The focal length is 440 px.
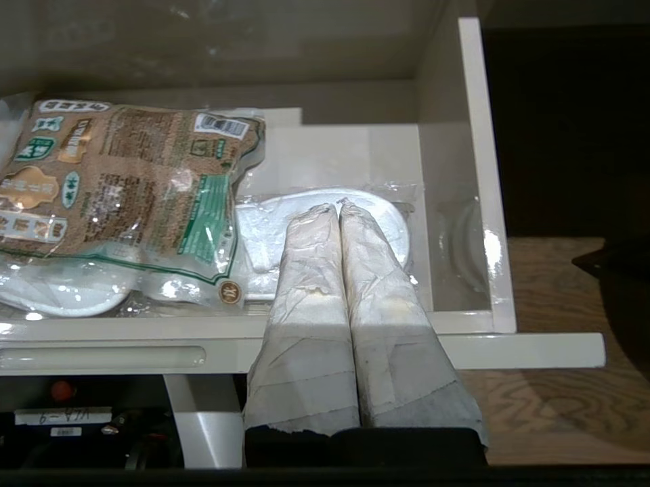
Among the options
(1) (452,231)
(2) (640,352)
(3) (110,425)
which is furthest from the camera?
(2) (640,352)

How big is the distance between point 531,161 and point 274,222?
664 millimetres

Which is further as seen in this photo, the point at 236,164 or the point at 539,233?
the point at 539,233

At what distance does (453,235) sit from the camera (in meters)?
0.372

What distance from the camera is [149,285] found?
1.249ft

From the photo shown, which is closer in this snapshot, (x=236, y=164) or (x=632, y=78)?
(x=236, y=164)

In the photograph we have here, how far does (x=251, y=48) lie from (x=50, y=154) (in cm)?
22.2

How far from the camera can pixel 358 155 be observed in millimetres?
472

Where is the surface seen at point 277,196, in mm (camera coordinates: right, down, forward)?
(-49, -47, 445)

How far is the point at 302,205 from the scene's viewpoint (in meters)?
0.423

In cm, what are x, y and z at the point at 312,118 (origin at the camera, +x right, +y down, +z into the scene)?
(-1.4, -13.7, 48.1)

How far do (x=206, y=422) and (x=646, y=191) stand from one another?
90.6cm

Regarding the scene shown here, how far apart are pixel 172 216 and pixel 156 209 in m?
0.017

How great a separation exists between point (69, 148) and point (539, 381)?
0.828m

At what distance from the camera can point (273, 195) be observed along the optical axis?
447mm

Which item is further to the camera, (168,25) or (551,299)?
(551,299)

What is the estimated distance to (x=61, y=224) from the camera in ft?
1.290

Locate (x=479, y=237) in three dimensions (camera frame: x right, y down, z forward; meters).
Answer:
(0.111, -0.004, 0.317)

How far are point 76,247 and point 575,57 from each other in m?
1.008

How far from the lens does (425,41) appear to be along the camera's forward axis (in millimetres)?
420

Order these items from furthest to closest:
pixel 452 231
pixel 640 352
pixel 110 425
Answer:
pixel 640 352
pixel 110 425
pixel 452 231

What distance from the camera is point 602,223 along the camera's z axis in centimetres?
85.6

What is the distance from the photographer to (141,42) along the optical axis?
1.328 ft
